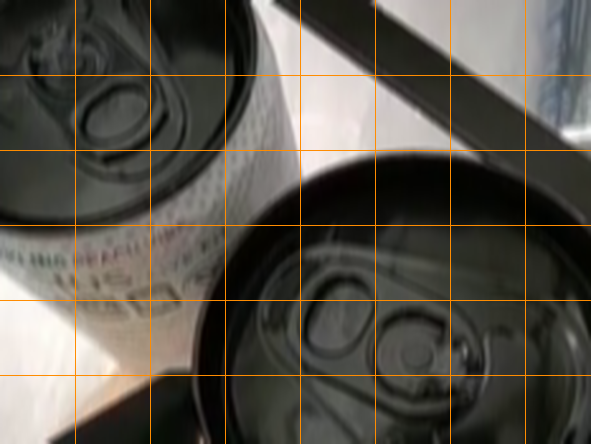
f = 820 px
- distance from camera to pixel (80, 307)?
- 133 mm
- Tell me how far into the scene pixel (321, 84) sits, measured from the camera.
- 351 mm
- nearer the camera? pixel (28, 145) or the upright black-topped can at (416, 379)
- The upright black-topped can at (416, 379)
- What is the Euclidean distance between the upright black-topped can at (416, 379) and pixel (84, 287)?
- 54 mm
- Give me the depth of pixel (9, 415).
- 309 mm
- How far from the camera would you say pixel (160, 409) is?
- 91 mm
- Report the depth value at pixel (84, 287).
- 124 mm
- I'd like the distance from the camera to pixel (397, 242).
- 103 mm
